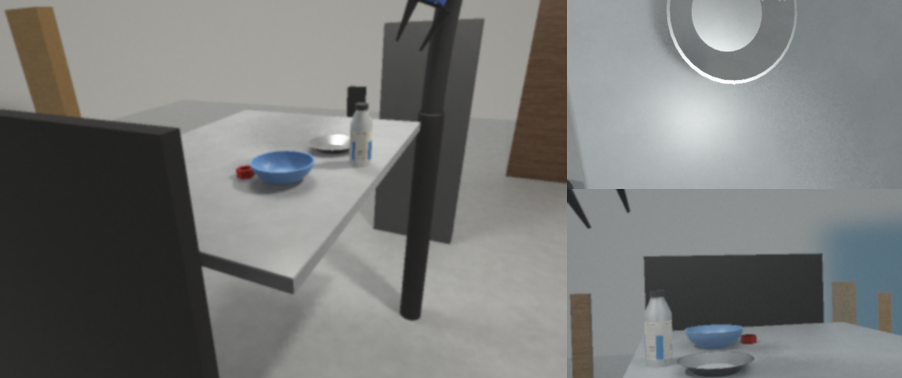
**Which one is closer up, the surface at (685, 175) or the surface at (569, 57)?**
Of the surface at (685, 175) and the surface at (569, 57), the shallower in depth is the surface at (569, 57).

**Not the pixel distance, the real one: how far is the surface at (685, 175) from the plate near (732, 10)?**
Straight-line distance, the surface at (685, 175) to the plate near (732, 10): 173 mm.

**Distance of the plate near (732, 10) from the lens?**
The photo places the plate near (732, 10) at a depth of 422 mm.

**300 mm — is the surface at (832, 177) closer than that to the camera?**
no

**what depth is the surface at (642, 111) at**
In this image, the depth of the surface at (642, 111) is roughly 396 mm.

